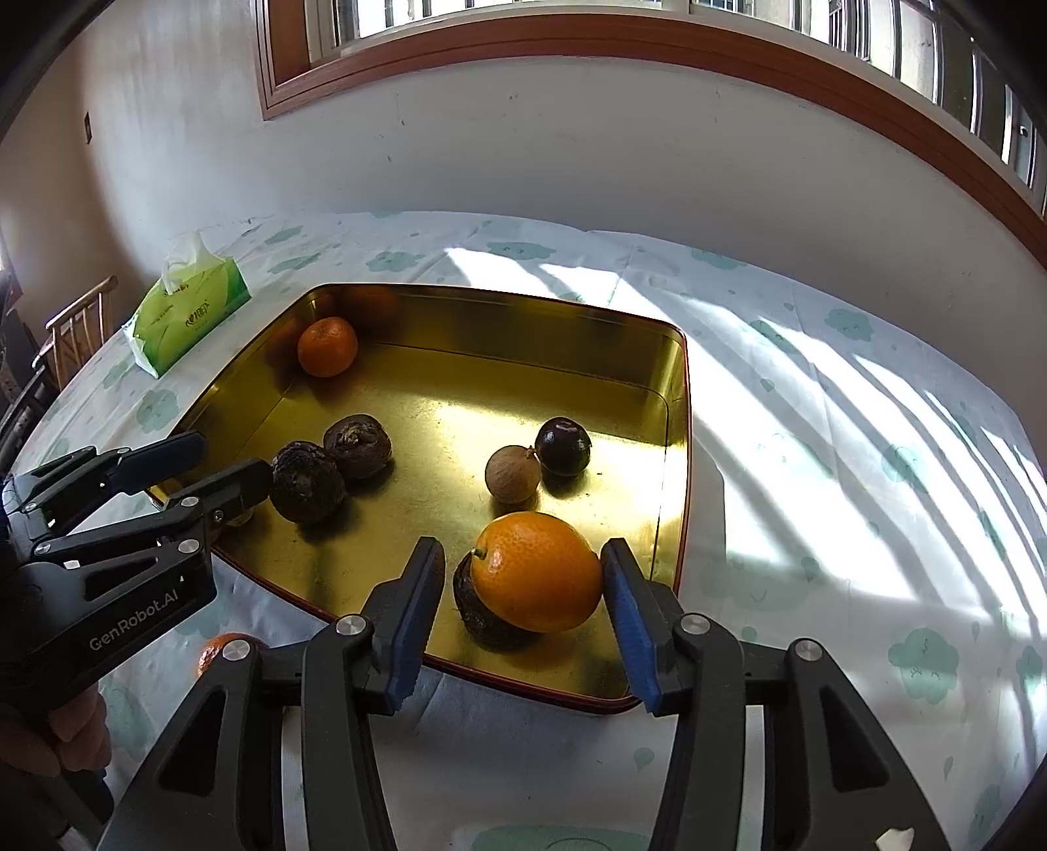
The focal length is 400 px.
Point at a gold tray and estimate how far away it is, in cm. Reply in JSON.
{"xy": [463, 374], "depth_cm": 24.0}
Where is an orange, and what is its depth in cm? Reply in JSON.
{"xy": [536, 571], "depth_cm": 10.2}
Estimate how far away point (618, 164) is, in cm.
42.6
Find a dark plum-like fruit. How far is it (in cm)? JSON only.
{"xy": [561, 444], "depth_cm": 17.9}
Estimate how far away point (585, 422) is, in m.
0.21
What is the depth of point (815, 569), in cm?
15.1
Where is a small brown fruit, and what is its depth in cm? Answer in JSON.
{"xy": [514, 470], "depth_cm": 16.9}
